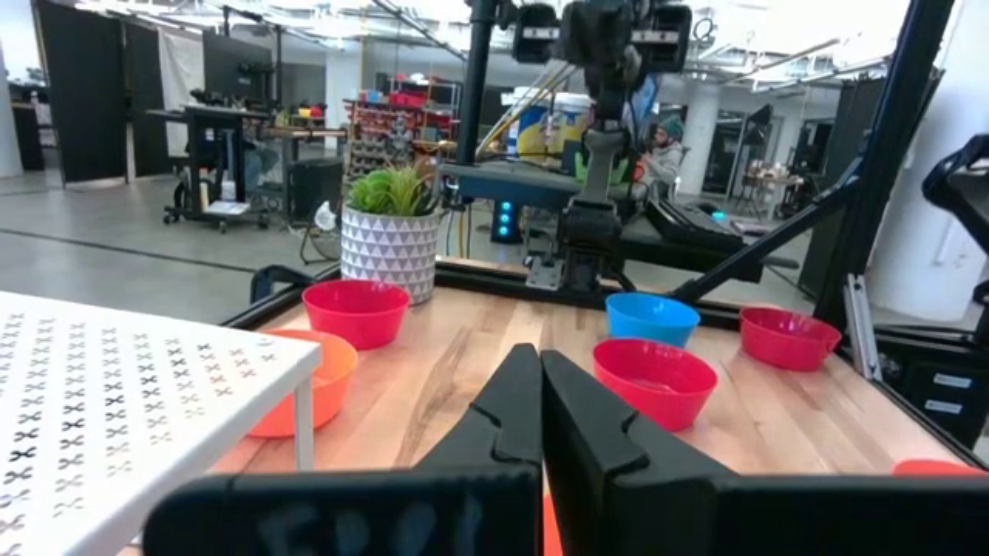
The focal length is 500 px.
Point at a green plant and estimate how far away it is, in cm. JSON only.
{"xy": [393, 193], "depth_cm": 76.5}
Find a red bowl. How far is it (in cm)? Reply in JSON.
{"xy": [788, 339], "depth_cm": 72.5}
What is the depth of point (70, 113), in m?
3.631
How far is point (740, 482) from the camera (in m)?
0.037
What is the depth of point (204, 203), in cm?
371.5
